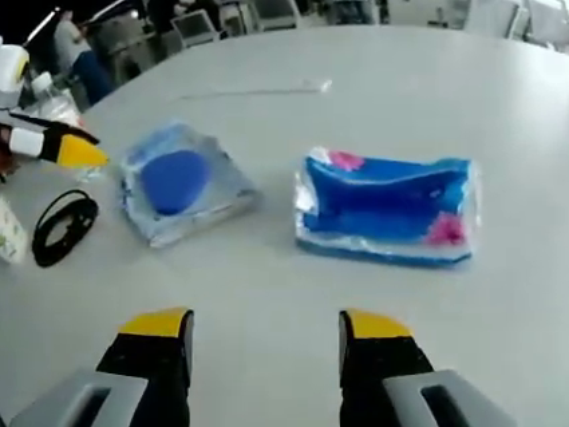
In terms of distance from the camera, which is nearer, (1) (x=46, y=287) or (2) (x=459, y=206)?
(2) (x=459, y=206)

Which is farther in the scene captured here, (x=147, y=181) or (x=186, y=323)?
(x=147, y=181)

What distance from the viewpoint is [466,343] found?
0.437ft

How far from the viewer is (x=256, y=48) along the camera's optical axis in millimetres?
709

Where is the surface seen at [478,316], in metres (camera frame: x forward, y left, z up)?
(0.142, -0.125, -0.069)

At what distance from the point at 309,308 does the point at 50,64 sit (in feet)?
18.24

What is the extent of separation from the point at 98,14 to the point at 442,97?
18.270 ft

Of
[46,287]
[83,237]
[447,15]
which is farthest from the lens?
[447,15]

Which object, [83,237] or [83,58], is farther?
[83,58]

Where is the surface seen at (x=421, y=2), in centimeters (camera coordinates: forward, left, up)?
(206.2, -149.0, 211.7)

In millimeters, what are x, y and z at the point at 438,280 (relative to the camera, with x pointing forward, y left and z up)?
(168, -104, -47)

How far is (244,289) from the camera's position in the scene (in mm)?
193

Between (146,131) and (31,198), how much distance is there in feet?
0.86

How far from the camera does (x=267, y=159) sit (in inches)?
11.75

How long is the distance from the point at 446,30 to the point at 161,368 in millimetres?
1019

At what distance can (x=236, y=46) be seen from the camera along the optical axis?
32.11 inches

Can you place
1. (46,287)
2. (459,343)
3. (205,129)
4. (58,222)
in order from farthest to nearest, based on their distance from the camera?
(205,129) > (58,222) > (46,287) > (459,343)

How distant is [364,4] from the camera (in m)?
2.07

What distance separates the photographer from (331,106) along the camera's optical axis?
364 mm

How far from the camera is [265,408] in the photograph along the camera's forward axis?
132mm

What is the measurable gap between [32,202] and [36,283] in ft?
0.75

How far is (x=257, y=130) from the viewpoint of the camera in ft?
1.15

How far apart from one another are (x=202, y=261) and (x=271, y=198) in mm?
83
